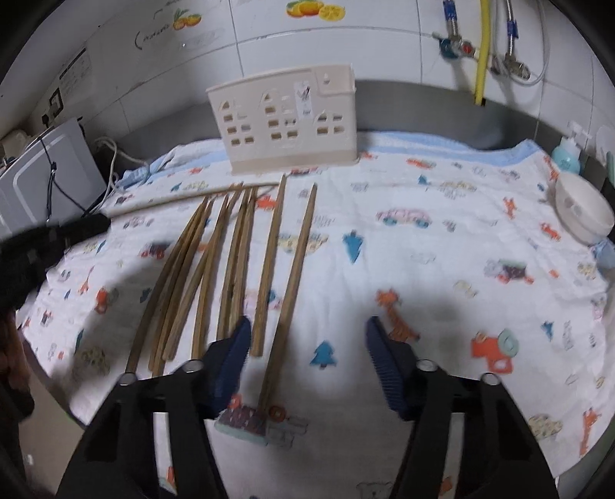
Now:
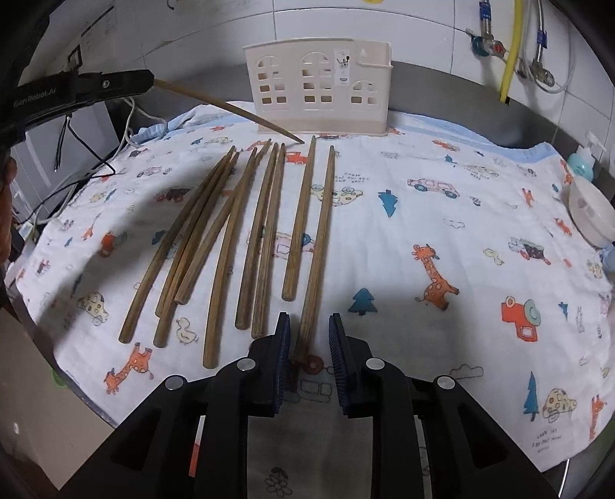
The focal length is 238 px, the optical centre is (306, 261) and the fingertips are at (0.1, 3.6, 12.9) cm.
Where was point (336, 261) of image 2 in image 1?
[299, 316]
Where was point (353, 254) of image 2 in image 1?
[315, 308]
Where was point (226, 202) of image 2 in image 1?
[201, 258]
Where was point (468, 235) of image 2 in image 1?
[438, 269]
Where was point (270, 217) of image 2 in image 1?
[239, 273]
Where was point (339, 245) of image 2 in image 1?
[303, 300]
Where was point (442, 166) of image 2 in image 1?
[414, 191]
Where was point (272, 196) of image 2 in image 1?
[241, 250]
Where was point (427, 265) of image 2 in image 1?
[390, 311]
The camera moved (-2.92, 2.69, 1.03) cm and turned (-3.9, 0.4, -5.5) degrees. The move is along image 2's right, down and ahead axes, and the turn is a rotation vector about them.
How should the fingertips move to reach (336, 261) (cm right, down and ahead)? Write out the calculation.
Match in image 1: (299, 316)
Lens distortion: small
Corrected for the turn = (299, 316) rotated by (3.9, -0.4, 5.5) degrees = (293, 298)
Parallax in x = 293 - 336 = -43 px
Pixels from centre = 293 - 306 = -13 px
Depth = (focal length * move right - pixels from centre * move ahead) / parallax = (238 * (-2.92) - (-13) * 1.03) / (-43) = (-694.96 - (-13.39)) / (-43) = -681.57 / (-43) = 15.9 cm
Right of the camera = (x - centre x) * depth / focal length = (336 - 306) * 15.9 / 238 = 2.0 cm
Down from the camera = (y - centre y) * depth / focal length = (261 - 261) * 15.9 / 238 = 0.0 cm
From the fingertips = (right, down, depth) - fingertips = (2.0, 0.0, 15.9) - (0.1, 3.6, 12.9) = (1.9, -3.6, 3.0) cm
Would the fingertips close on that exact spot? no
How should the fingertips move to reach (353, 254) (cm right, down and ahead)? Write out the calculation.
Match in image 1: (315, 308)
Lens distortion: small
Corrected for the turn = (315, 308) rotated by (3.9, -0.4, 5.5) degrees = (310, 292)
Parallax in x = 310 - 353 = -43 px
Pixels from centre = 310 - 306 = 4 px
Depth = (focal length * move right - pixels from centre * move ahead) / parallax = (238 * (-2.92) - 4 * 1.03) / (-43) = (-694.96 - 4.12) / (-43) = -699.08 / (-43) = 16.3 cm
Right of the camera = (x - centre x) * depth / focal length = (353 - 306) * 16.3 / 238 = 3.2 cm
Down from the camera = (y - centre y) * depth / focal length = (254 - 261) * 16.3 / 238 = -0.5 cm
From the fingertips = (right, down, depth) - fingertips = (3.2, -0.5, 16.3) - (0.1, 3.6, 12.9) = (3.1, -4.1, 3.4) cm
Would the fingertips close on that exact spot? no
